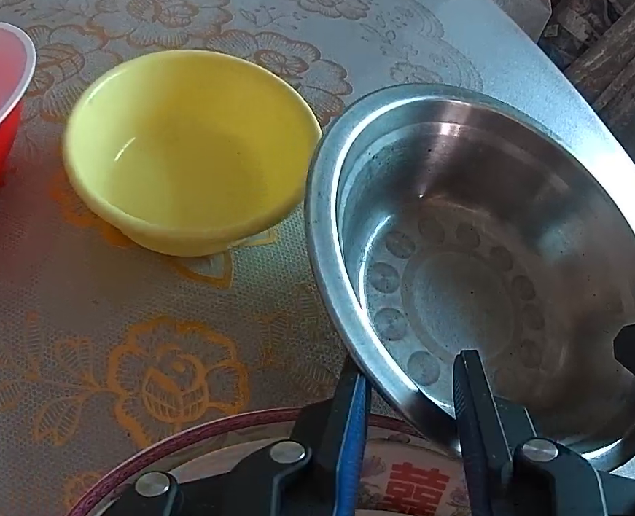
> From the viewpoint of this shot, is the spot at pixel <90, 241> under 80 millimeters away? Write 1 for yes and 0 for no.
0
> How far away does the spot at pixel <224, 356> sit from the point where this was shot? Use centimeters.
17.6 centimeters
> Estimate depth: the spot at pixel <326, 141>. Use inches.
5.8 inches
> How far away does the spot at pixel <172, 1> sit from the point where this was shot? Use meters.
0.301 meters
